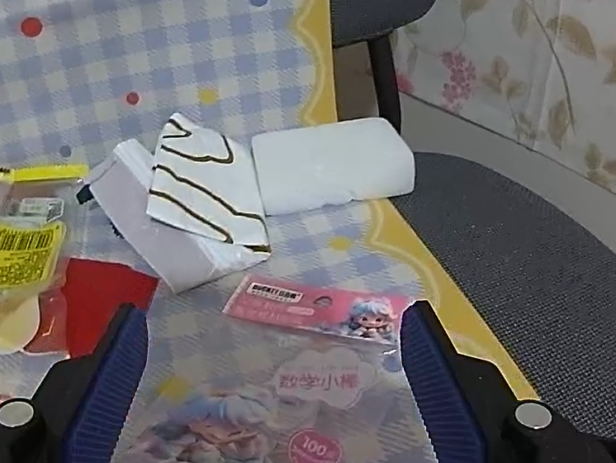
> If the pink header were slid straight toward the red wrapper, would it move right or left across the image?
left
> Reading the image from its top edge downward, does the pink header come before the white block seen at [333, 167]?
no
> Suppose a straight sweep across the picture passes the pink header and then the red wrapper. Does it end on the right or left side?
left
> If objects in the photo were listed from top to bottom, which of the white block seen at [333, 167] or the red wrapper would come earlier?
the white block
